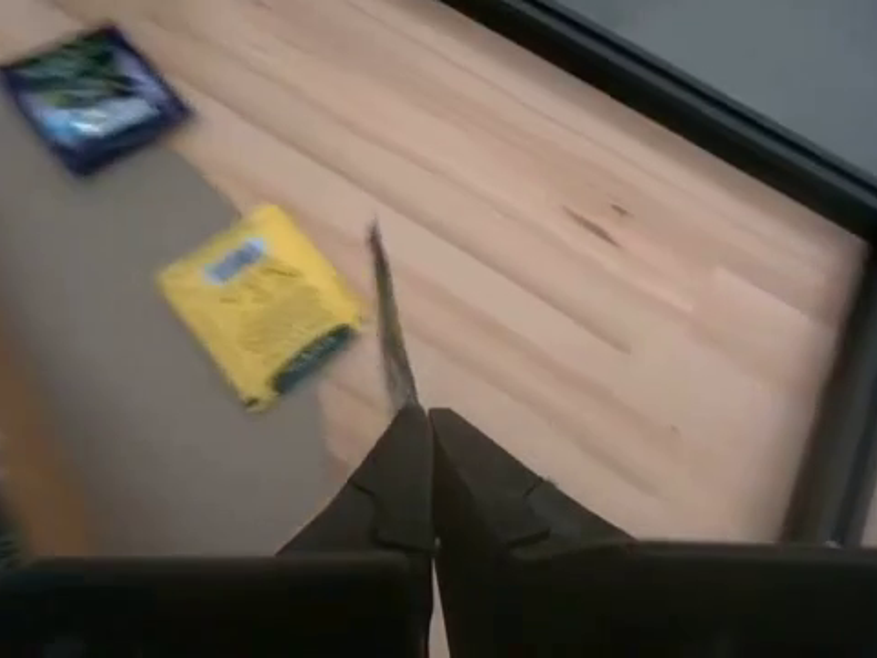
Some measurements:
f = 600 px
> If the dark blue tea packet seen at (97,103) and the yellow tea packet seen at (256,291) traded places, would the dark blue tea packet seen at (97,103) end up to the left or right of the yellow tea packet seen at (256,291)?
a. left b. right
b
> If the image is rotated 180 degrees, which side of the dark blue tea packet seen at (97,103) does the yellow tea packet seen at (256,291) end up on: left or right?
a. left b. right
a
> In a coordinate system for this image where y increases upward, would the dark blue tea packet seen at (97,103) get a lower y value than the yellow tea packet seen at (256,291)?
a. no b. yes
a
